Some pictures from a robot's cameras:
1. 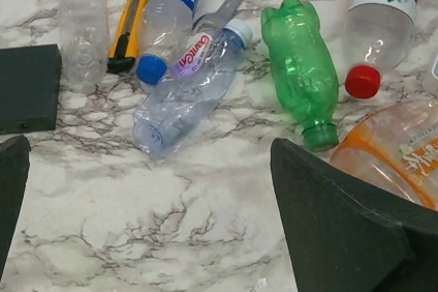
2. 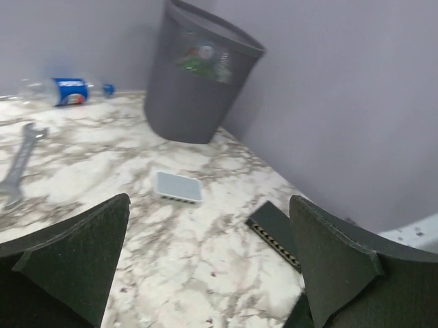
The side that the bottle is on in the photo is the left.
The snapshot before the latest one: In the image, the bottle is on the right.
